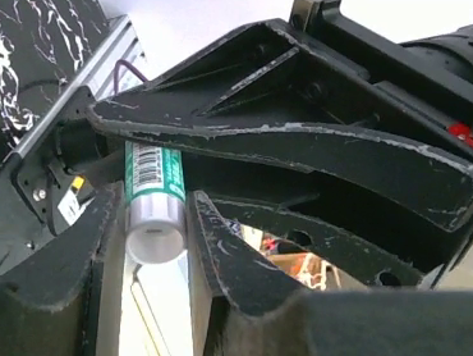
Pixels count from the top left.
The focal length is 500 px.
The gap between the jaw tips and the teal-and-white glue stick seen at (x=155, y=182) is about 0.5 centimetres.
